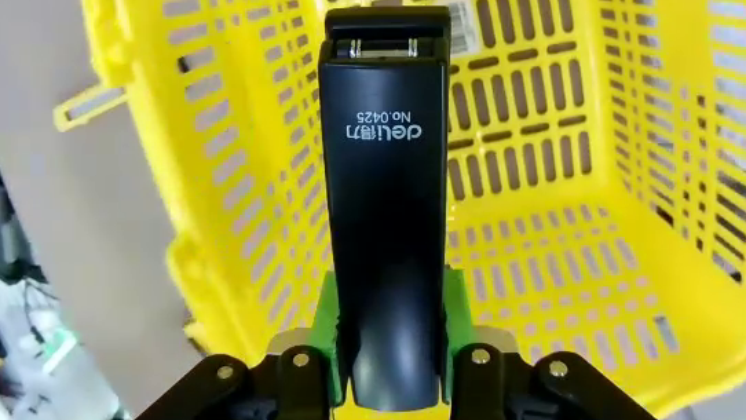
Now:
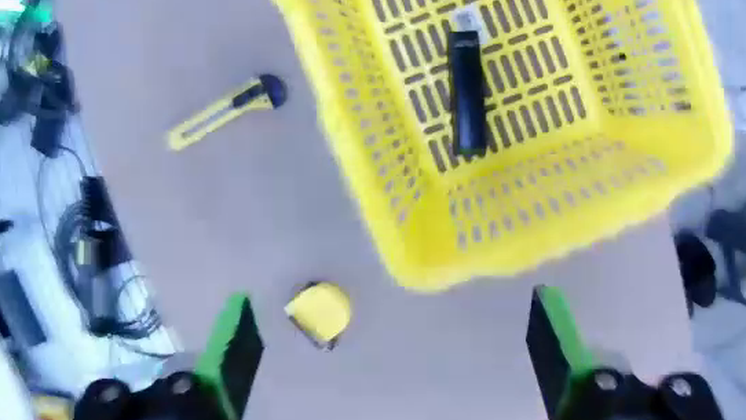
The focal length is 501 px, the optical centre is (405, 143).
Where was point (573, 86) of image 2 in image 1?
[583, 131]
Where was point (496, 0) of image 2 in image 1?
out of view
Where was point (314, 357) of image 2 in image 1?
hidden
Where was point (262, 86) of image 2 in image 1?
hidden
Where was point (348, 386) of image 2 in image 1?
hidden
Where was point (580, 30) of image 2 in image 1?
[612, 64]
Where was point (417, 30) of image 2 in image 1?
hidden
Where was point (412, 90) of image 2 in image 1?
hidden
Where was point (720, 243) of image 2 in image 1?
hidden
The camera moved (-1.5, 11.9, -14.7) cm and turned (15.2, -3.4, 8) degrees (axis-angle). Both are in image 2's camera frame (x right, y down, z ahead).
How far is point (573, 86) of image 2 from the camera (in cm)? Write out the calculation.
In image 1: (583, 131)
Lens distortion: too large to triangulate
Depth by eye ≈ 48.0 cm
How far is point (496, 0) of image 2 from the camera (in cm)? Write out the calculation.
In image 1: out of view, so can't triangulate
Depth by eye ≈ 47.8 cm
